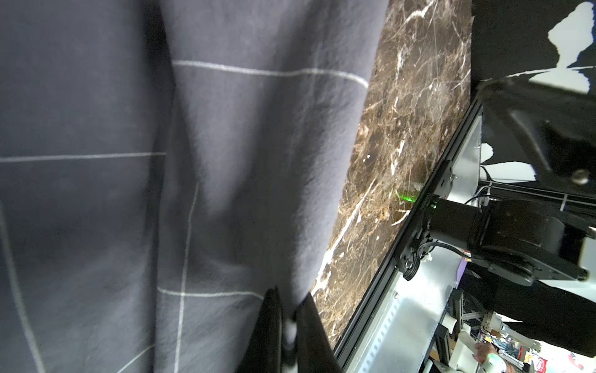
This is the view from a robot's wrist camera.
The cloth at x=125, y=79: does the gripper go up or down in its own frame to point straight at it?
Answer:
up
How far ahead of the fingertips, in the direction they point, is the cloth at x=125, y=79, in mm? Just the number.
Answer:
27
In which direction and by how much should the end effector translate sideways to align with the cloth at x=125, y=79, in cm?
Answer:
left by 6.6
